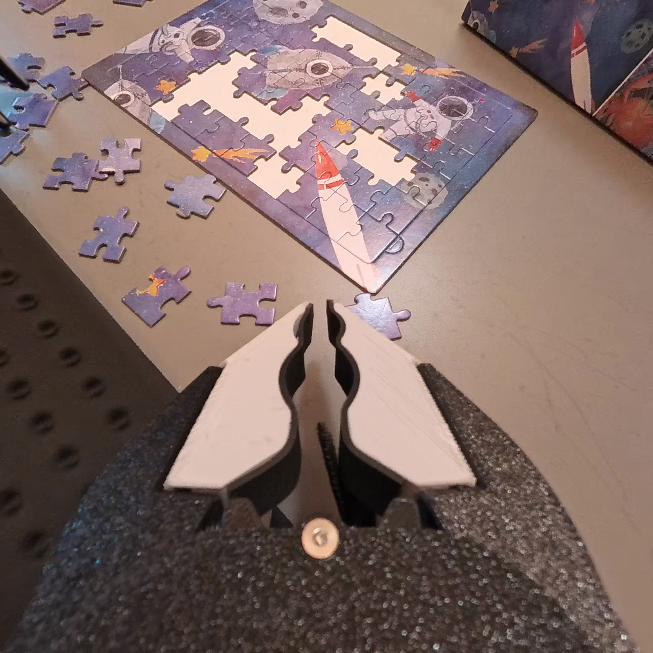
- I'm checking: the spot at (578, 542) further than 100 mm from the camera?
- No
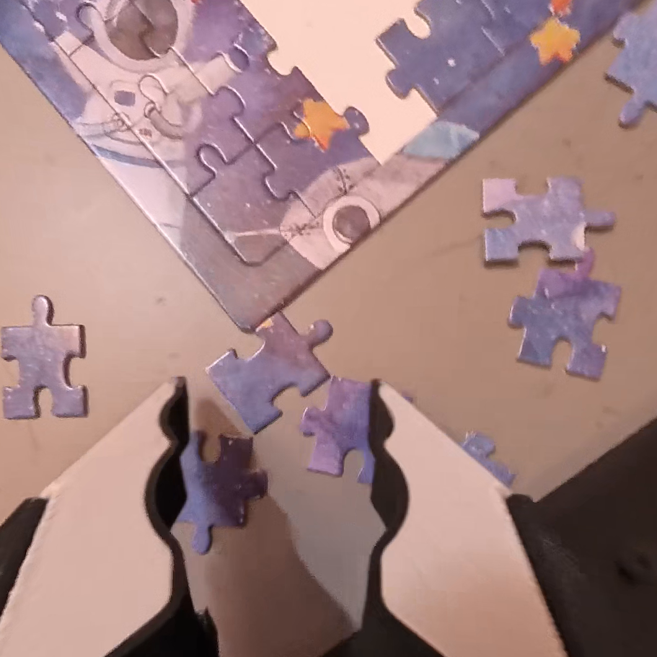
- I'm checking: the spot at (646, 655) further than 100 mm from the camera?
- No
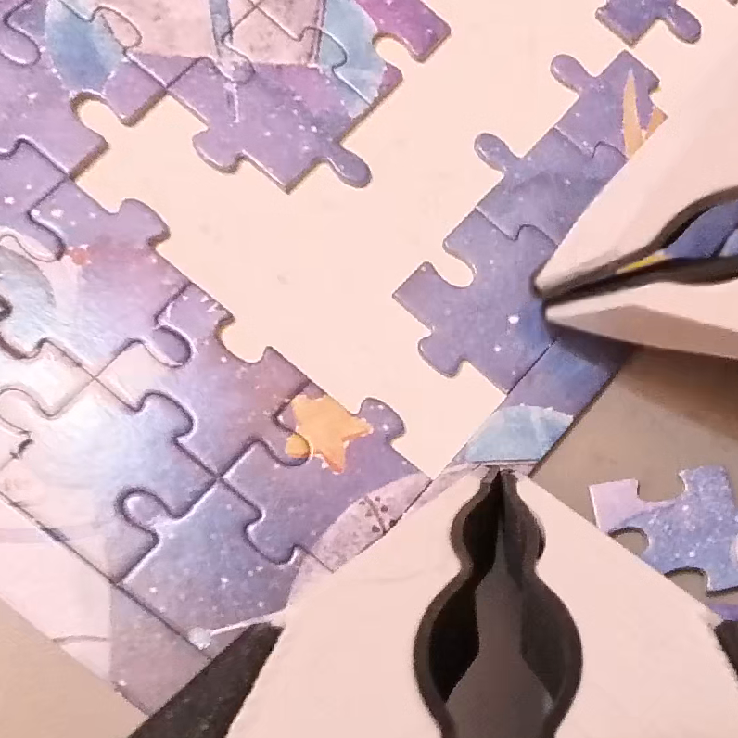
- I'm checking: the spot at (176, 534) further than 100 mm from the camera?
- Yes
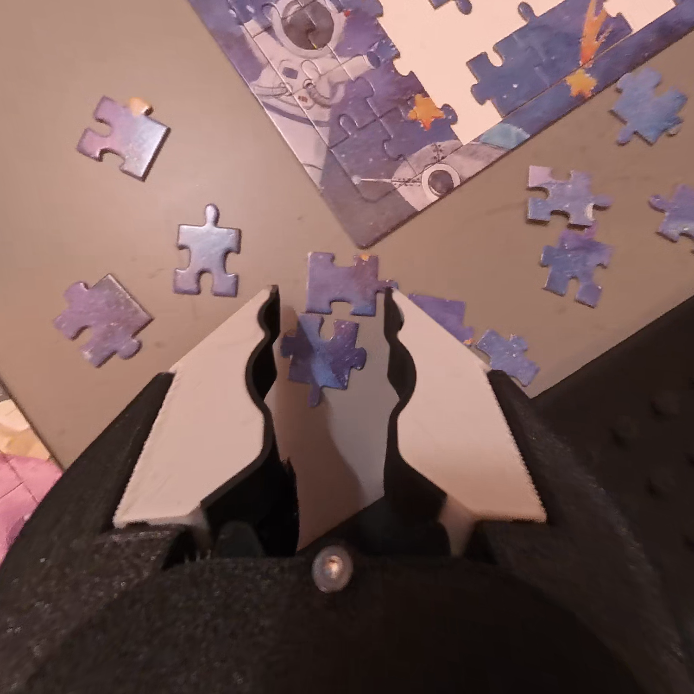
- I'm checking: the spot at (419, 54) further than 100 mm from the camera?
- Yes
